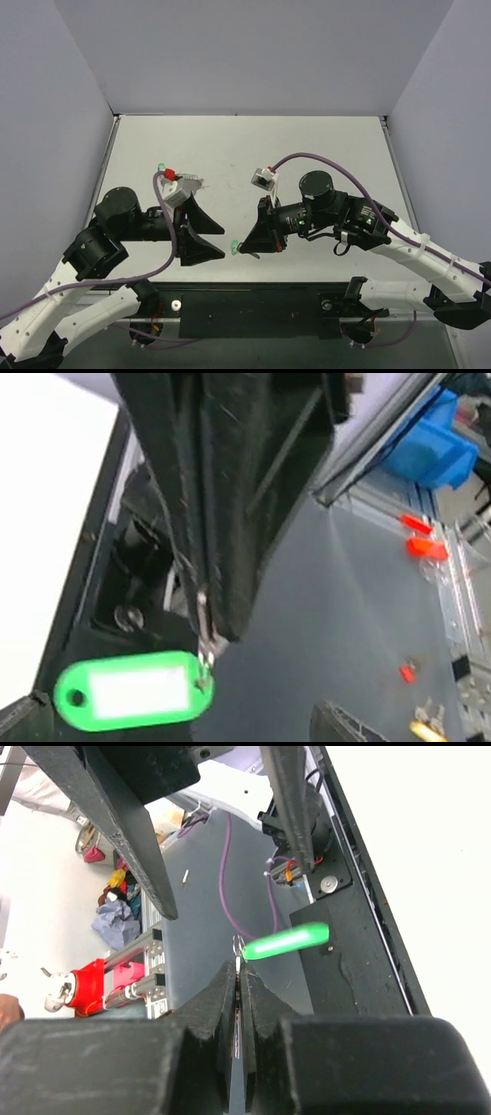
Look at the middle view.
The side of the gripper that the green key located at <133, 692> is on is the left.
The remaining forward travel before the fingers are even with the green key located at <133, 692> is 1.5 cm.
